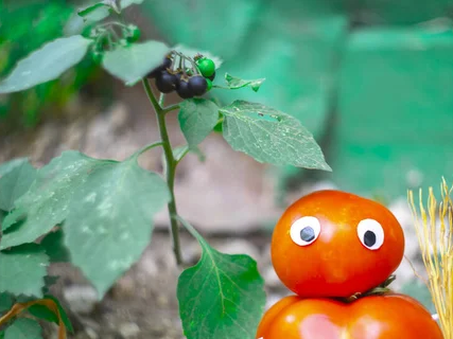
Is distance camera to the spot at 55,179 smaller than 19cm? No
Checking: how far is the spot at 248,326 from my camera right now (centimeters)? 43cm
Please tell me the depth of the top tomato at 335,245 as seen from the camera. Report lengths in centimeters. 40cm
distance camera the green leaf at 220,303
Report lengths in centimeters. 42cm
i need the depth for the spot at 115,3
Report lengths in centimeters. 40cm
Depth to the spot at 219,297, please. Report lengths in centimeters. 43cm
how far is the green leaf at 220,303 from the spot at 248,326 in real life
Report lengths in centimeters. 2cm
